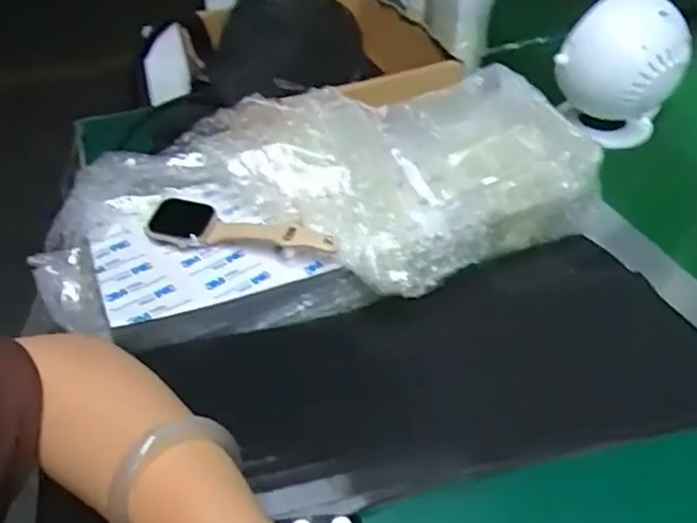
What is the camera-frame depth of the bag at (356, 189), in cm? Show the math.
Edge pixels: (39, 257), (596, 147)
Physical size parallel to the image plane ≈ 38.7 cm
Size in the image = √((596 − 39)² + (257 − 147)²) = 568 px
Focal length ≈ 650 px
Distance from the camera = focal length × physical size / size in the image = 650 × 38.7 / 568 = 44.3 cm
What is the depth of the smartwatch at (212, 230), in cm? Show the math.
Edge pixels: (154, 211), (334, 252)
Physical size parallel to the image plane ≈ 11.9 cm
Size in the image = √((334 − 154)² + (252 − 211)²) = 185 px
Distance from the camera = focal length × physical size / size in the image = 650 × 11.9 / 185 = 41.8 cm
